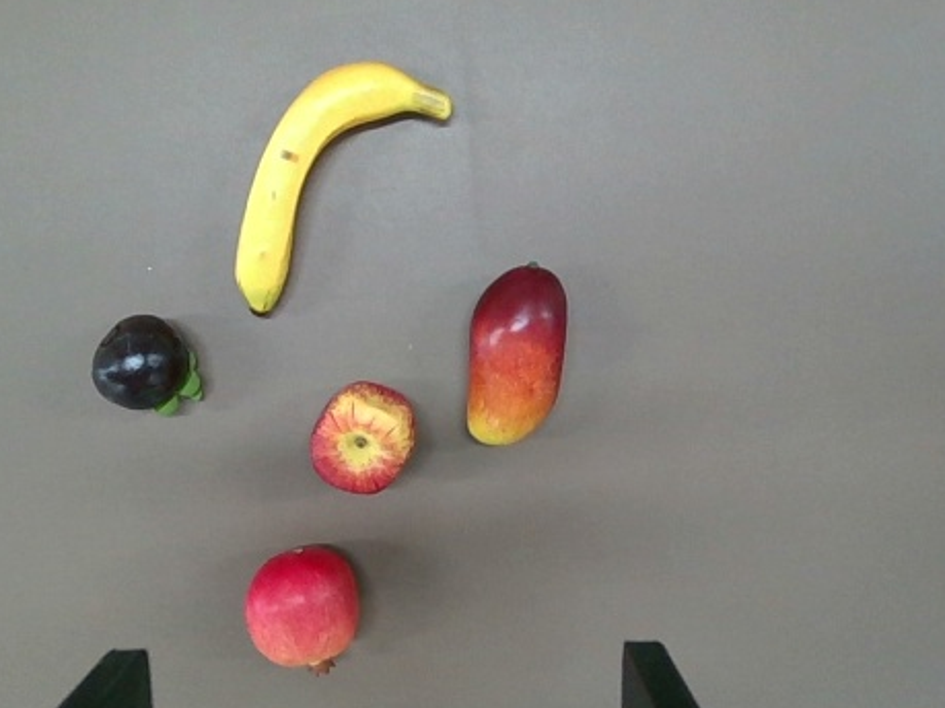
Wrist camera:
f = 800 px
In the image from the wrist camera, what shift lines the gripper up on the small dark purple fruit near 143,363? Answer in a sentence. Adjust 18.2 cm to the left and 3.0 cm up.
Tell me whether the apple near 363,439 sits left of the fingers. Yes.
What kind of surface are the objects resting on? A plain grey-brown surface
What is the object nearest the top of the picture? It is a yellow banana.
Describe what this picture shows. Seen from above, a banana, a mango, an apple, a pomegranate and a dark purple fruit with green leaves lie spread out on a plain surface, with two dark gripper tips at the bottom edge.
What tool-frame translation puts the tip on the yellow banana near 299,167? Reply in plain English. 8.3 cm to the left, 15.5 cm up and 36.4 cm forward, gripper frame.
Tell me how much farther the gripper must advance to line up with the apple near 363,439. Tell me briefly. Estimated 34.5 cm.
